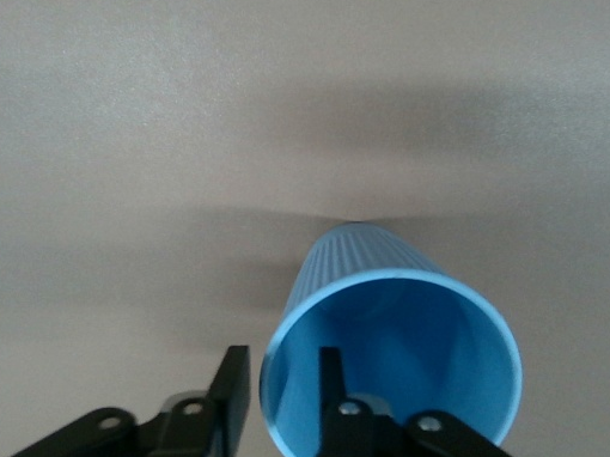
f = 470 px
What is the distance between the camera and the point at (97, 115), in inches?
roughly 8.8in
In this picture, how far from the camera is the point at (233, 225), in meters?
roughly 0.240m
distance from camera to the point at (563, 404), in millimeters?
roughly 273mm
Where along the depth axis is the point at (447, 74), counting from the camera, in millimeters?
roughly 222mm
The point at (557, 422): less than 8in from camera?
no
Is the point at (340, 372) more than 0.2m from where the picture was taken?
no
